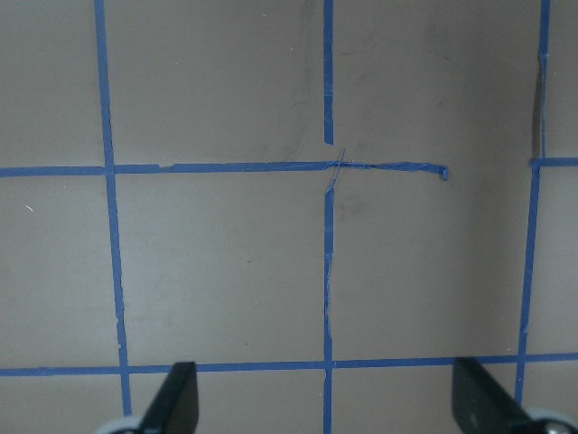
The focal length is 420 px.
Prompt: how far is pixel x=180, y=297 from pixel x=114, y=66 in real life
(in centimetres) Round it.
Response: roughly 27cm

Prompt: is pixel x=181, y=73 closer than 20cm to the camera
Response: No

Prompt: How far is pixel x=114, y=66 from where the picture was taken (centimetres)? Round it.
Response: The depth is 46cm.

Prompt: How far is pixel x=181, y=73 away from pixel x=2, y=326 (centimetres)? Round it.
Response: It's about 37cm.

